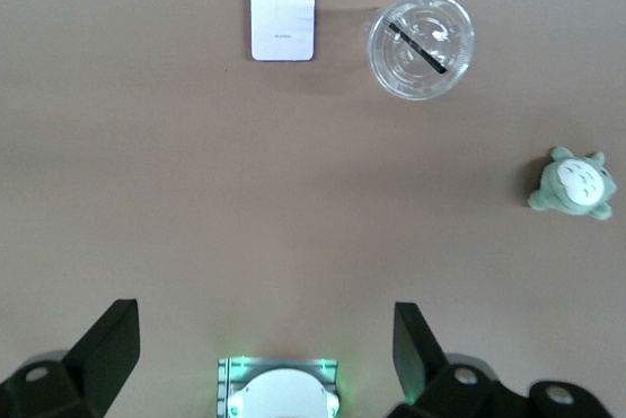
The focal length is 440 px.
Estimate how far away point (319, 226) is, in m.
0.629
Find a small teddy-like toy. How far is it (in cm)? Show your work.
Position in the image: (575, 183)
Edge pixels: (569, 212), (578, 157)
Size in pixels = sqrt((578 - 569)^2 + (212 - 157)^2) = 56 px
Physical size: about 7.3 cm
Depth = focal length * physical size / size in pixels = 440 * 7.3 / 56 = 57.4 cm
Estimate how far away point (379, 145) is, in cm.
59.0
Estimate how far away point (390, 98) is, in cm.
56.8
